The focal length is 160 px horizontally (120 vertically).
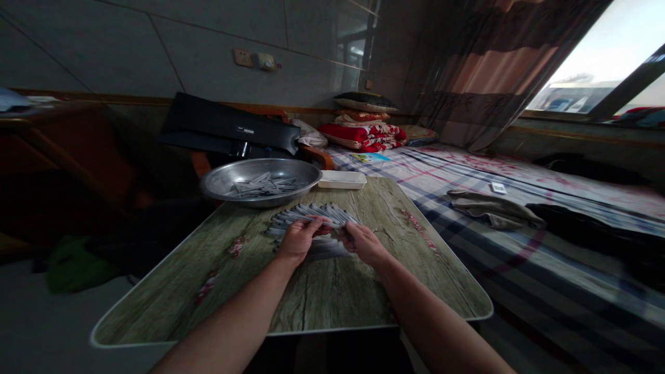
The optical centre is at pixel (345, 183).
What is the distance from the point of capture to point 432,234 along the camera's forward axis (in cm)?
48.6

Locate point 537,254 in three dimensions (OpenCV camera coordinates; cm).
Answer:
(58.5, 28.6, 49.1)

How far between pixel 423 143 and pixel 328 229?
187.6cm

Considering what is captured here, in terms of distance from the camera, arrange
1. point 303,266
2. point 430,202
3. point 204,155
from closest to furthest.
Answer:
point 303,266 → point 430,202 → point 204,155

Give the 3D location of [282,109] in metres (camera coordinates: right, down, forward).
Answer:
(-0.477, -0.737, 1.198)

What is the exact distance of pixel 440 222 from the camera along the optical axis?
2.057 feet

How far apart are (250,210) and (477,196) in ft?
2.93

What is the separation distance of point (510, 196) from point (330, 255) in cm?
99.9

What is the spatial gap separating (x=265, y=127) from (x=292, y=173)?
587 mm

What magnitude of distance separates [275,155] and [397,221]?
0.88m

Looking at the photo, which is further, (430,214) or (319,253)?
(430,214)

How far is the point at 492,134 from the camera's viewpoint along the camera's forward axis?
1.66m

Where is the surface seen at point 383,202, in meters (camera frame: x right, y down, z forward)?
(0.144, 0.093, 0.619)

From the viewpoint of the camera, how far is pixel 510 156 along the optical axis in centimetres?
166.6

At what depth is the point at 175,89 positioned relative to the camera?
0.82 meters

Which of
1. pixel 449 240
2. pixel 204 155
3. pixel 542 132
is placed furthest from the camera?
pixel 542 132

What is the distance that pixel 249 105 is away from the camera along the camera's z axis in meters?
1.06

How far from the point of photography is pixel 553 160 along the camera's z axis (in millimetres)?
1494

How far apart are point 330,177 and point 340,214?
302 mm

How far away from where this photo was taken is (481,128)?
172.5 cm

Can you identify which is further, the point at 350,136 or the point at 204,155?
the point at 350,136

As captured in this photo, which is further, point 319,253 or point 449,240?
point 449,240

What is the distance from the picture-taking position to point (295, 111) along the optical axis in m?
1.28
